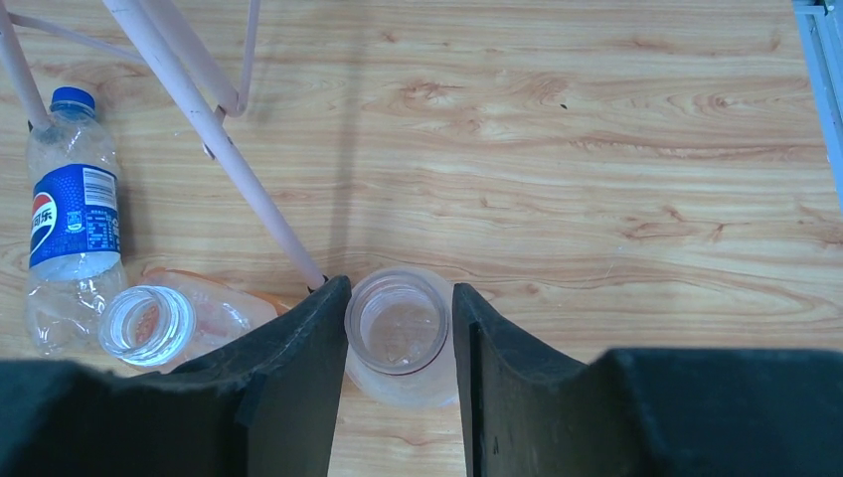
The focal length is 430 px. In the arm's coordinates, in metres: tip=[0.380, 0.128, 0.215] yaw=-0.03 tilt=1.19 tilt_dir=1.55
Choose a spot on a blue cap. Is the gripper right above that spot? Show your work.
Blue cap: at (69, 93)
Spot straight below the gripper: (400, 287)
Offset right in the picture ~ -0.307 m
Offset up in the picture ~ 0.206 m
Picture right, in the arm's axes = (cos(yaw), sin(yaw)) = (cos(-0.03), sin(-0.03)) = (1.000, -0.030)
Picture up, in the arm's axes = (-sin(yaw), cos(yaw)) = (0.030, 1.000)
Move = offset right * picture right + offset up * picture up = -0.307 * (1.000, -0.030) + 0.206 * (0.030, 1.000) = (-0.301, 0.215) m
Goal = tip + move = (0.380, 0.128) + (-0.301, 0.215) = (0.079, 0.343) m
Distance to move = sqrt((-0.301)**2 + 0.215**2) = 0.370 m
Lined up (within 0.02 m)? 0.370 >= 0.02, so no
